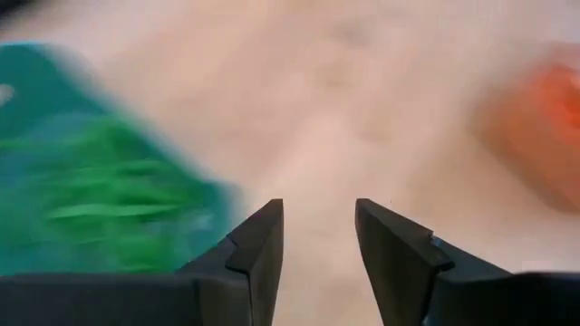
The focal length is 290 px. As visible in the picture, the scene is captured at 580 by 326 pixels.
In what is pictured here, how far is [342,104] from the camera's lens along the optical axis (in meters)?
0.244

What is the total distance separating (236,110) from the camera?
0.221 meters

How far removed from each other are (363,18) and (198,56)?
0.510 feet

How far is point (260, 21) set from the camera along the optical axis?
0.244 metres

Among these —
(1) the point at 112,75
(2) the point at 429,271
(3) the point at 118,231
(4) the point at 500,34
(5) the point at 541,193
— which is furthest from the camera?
(4) the point at 500,34

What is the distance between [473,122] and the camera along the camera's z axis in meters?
0.272

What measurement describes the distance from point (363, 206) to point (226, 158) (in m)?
0.136

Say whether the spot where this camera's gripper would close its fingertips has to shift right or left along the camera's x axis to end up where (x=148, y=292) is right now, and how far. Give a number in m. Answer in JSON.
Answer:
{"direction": "left", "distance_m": 0.027}

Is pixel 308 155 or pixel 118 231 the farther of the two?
pixel 308 155

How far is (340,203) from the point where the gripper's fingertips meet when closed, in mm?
116

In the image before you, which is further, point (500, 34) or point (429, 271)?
point (500, 34)

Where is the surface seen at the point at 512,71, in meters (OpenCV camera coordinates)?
(0.227, -0.097, 0.300)

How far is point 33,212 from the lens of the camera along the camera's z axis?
17.2 centimetres

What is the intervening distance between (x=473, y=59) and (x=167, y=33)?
0.285m

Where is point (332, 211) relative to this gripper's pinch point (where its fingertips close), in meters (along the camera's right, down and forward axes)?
(0.020, 0.015, 0.110)

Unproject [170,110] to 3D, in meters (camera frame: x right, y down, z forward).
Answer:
(-0.087, -0.040, 0.210)

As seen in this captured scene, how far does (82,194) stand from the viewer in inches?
7.12

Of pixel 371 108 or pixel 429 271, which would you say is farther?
pixel 371 108

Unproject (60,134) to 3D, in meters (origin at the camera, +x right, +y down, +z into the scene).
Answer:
(-0.149, -0.020, 0.186)

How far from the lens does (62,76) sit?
0.170m

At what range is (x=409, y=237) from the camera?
2.88 inches

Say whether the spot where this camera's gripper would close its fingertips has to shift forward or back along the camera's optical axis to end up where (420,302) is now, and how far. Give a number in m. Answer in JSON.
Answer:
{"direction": "back", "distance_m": 0.047}

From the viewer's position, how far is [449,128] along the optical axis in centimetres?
26.3

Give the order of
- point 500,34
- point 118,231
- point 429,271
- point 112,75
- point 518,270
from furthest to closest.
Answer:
1. point 500,34
2. point 518,270
3. point 112,75
4. point 118,231
5. point 429,271

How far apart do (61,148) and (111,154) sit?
2.9cm

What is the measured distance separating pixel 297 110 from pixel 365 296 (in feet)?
0.486
